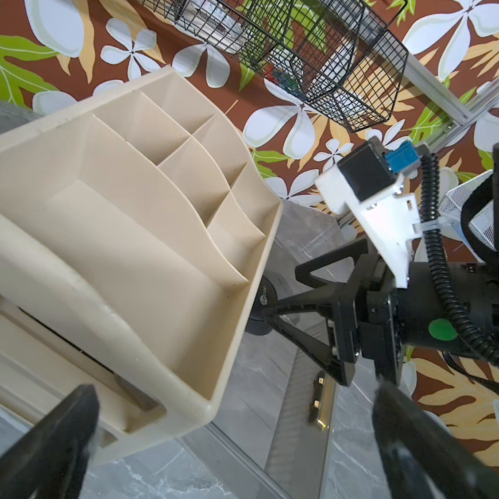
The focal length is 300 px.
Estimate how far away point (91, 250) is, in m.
0.188
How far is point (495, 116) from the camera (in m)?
0.675
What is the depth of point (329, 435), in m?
0.228
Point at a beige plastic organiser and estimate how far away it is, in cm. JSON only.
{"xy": [107, 217], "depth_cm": 20.6}
